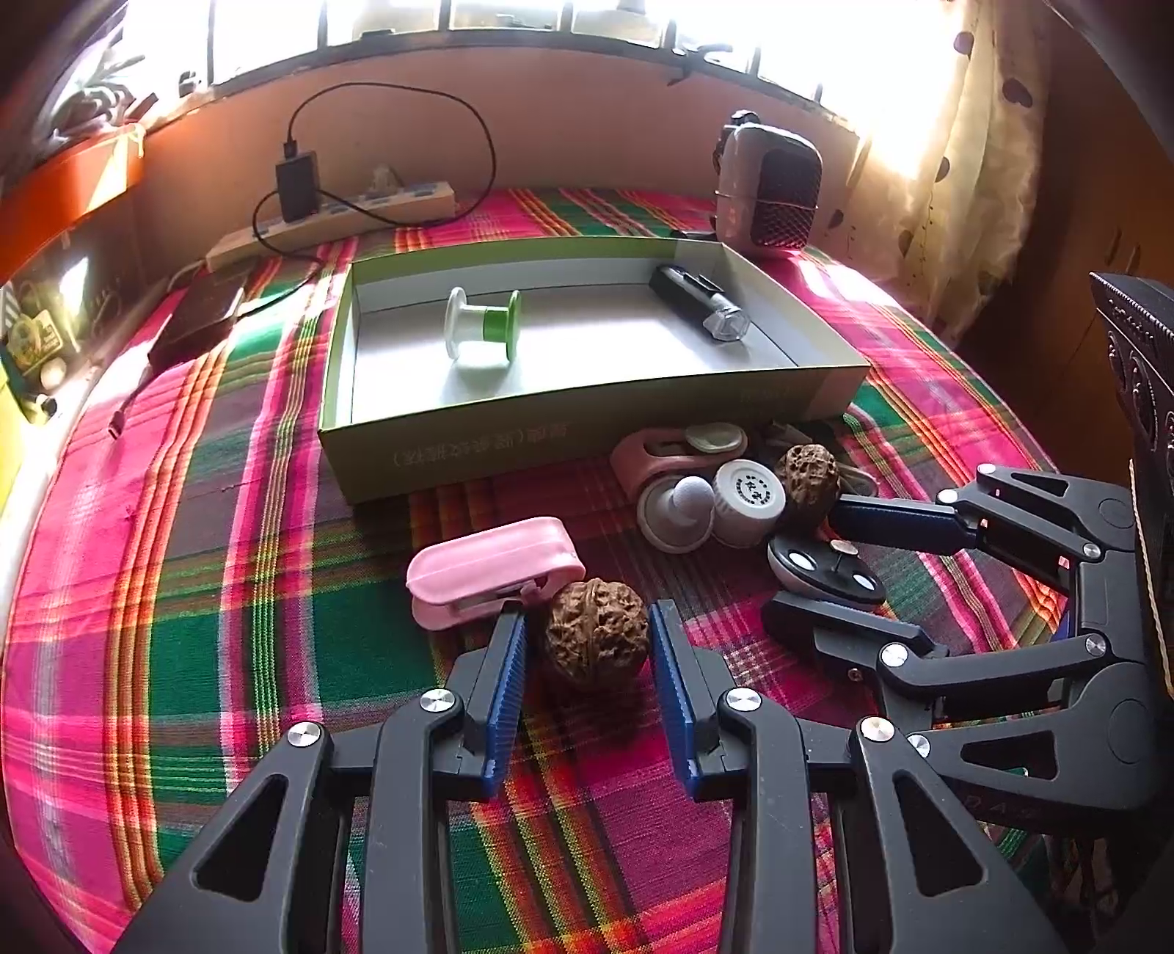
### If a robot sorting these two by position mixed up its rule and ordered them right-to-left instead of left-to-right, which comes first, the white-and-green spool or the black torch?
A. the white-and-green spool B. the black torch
B.

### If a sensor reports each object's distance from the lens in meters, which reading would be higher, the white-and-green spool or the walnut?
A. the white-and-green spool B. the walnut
A.

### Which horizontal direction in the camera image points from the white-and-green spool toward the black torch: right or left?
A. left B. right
B.

